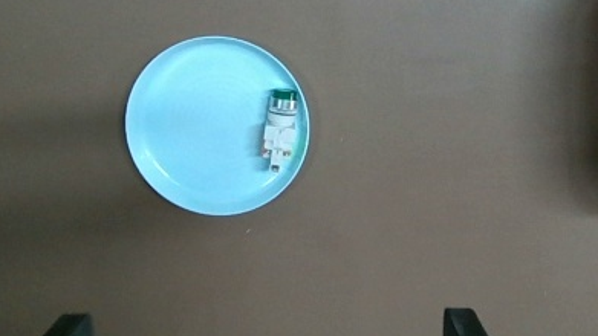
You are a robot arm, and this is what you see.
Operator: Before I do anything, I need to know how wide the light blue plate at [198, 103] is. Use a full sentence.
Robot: For the light blue plate at [198, 103], the width is 18.4 centimetres.
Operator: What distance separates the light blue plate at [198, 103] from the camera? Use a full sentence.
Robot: Judging by eye, the light blue plate at [198, 103] is 60.4 centimetres from the camera.
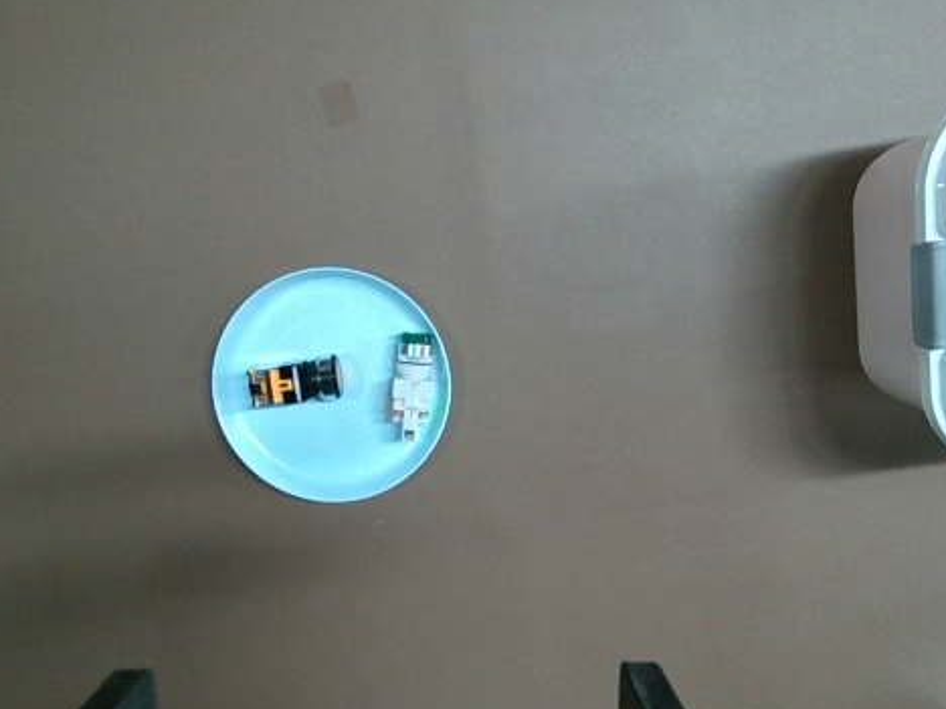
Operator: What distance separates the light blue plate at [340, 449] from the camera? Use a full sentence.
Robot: Judging by eye, the light blue plate at [340, 449] is 62.9 centimetres from the camera.
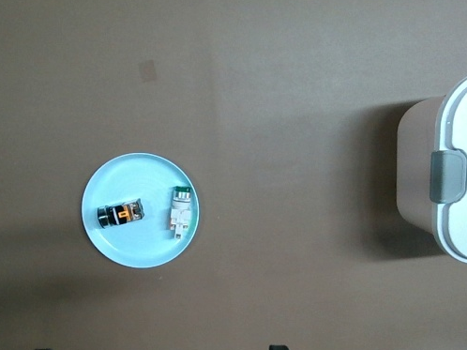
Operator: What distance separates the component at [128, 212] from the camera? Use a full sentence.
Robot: Judging by eye, the component at [128, 212] is 56.1 centimetres from the camera.
